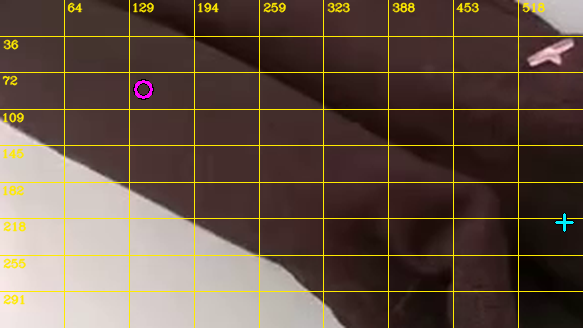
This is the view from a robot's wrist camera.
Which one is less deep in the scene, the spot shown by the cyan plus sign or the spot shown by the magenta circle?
It looks like the spot shown by the cyan plus sign is nearer.
